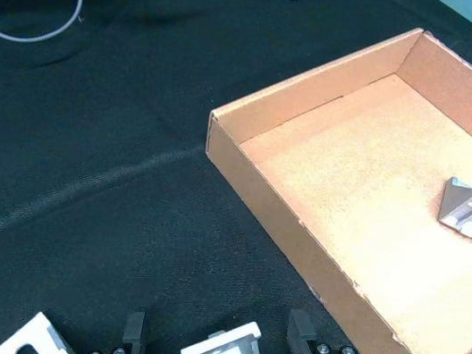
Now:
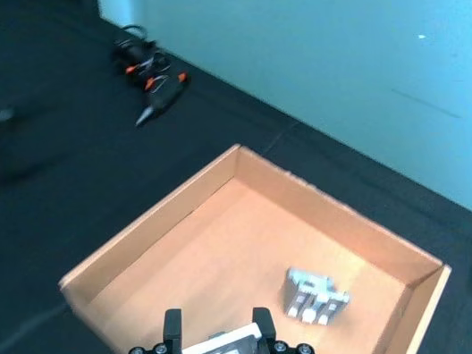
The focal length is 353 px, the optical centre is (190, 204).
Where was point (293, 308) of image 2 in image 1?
[452, 217]
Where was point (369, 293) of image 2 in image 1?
out of view
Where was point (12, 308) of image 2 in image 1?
[145, 138]
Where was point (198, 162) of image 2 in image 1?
[354, 49]
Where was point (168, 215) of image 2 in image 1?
[325, 86]
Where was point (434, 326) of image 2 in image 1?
out of view
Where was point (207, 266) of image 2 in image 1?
[355, 153]
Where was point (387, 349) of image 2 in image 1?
out of view
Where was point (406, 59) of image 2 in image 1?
out of view
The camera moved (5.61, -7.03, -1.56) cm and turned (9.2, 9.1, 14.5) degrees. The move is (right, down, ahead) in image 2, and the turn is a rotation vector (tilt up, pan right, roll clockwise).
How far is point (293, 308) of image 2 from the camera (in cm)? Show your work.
Match in image 1: (452, 217)
Lens distortion: small
Without the rotation = (452, 217) rotated by (-9.2, -9.1, -14.5) degrees = (377, 216)
Parallax in y = 216 − 308 = -92 px
Pixels from centre = 216 − 204 = 12 px
Depth = (focal length × move down − pixels from centre × move ahead) ÷ parallax = (353 × (-7.03) − 12 × (-1.56)) ÷ (-92) = (-2481.59 − (-18.72)) ÷ (-92) = -2462.87 ÷ (-92) = 26.8 cm
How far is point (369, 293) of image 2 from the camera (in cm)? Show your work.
Match in image 1: out of view, so can't triangulate
Depth ≈ 28.6 cm
